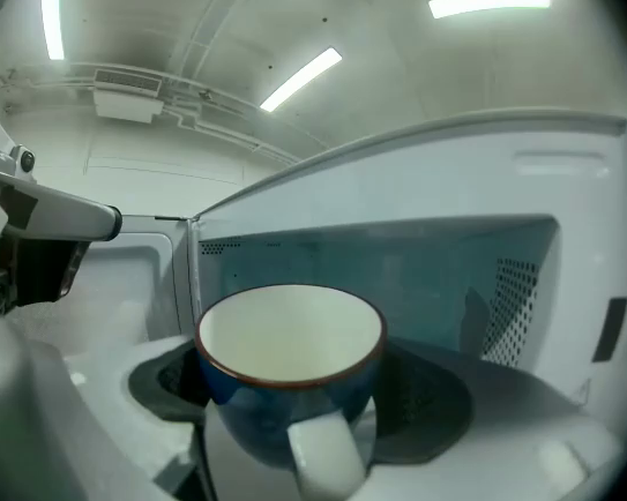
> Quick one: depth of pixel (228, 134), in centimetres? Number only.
240.0
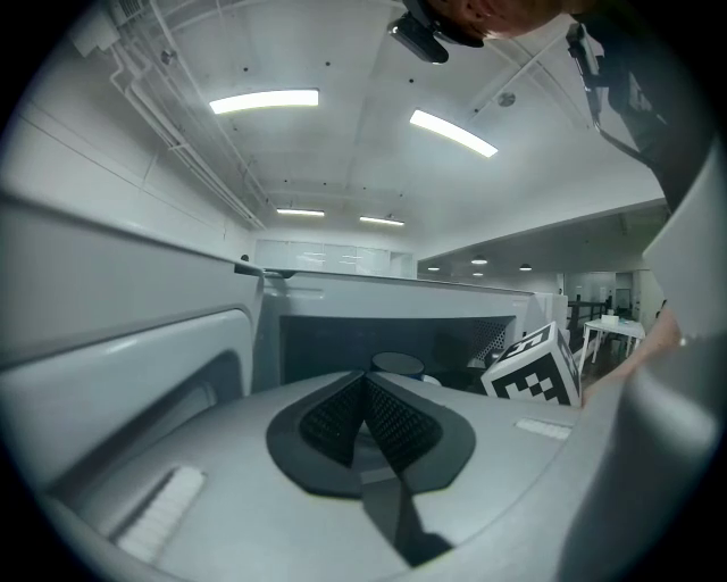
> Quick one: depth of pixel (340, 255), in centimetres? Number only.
569.5
